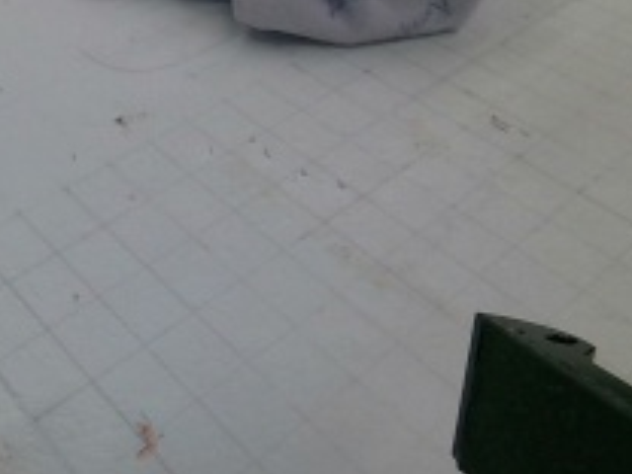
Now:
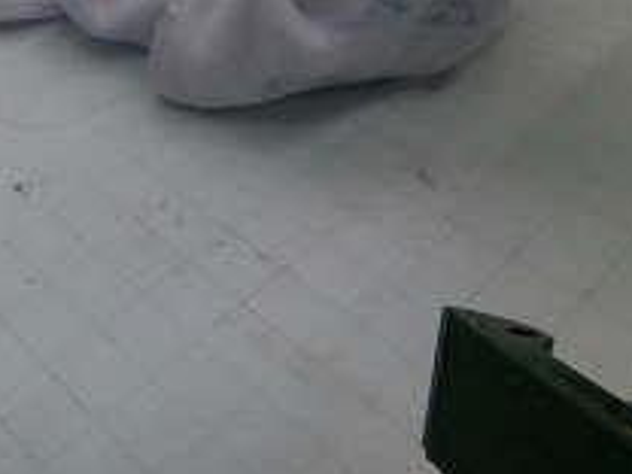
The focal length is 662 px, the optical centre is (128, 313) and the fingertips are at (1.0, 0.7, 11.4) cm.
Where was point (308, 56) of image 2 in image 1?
[367, 10]
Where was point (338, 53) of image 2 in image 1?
[392, 10]
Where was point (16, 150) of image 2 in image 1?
[117, 89]
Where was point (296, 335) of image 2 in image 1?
[373, 250]
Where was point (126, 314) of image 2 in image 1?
[218, 226]
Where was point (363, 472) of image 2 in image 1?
[432, 363]
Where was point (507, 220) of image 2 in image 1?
[576, 162]
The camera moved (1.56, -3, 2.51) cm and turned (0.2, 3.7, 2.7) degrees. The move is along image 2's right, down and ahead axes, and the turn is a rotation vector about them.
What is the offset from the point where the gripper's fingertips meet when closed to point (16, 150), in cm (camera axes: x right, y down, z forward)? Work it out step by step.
In image 1: (117, 89)
Lens distortion: small
With the camera's turn undone = (117, 89) rotated by (-0.2, -3.7, -2.7) degrees = (64, 93)
Parallax in y = 93 - 150 = -57 px
Pixels from centre = 93 - 313 = -220 px
Depth = (focal length × move down - pixels from centre × move ahead) / parallax = (662 × (-3) - (-220) × 2.51) / (-57) = (-1986 - (-552.2)) / (-57) = -1433.8 / (-57) = 25.2 cm
Right of the camera = (x - centre x) × depth / focal length = (16 - 128) × 25.2 / 662 = -4.3 cm
Down from the camera = (y - centre y) × depth / focal length = (150 - 313) × 25.2 / 662 = -6.2 cm
From the fingertips = (right, down, depth) - fingertips = (-4.3, -6.2, 25.2) - (1.0, 0.7, 11.4) = (-5.3, -6.9, 13.8) cm
Between the fingers? no
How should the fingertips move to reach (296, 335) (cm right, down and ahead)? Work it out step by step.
In image 1: (373, 250)
Lens distortion: small
With the camera's turn undone = (373, 250) rotated by (-0.2, -3.7, -2.7) degrees = (322, 243)
Parallax in y = 243 - 335 = -92 px
Pixels from centre = 243 - 313 = -70 px
Depth = (focal length × move down - pixels from centre × move ahead) / parallax = (662 × (-3) - (-70) × 2.51) / (-92) = (-1986 - (-175.7)) / (-92) = -1810.3 / (-92) = 19.7 cm
Right of the camera = (x - centre x) × depth / focal length = (296 - 128) × 19.7 / 662 = 5.0 cm
Down from the camera = (y - centre y) × depth / focal length = (335 - 313) × 19.7 / 662 = 0.7 cm
From the fingertips = (right, down, depth) - fingertips = (5.0, 0.7, 19.7) - (1.0, 0.7, 11.4) = (4.0, 0.0, 8.3) cm
Between the fingers? no
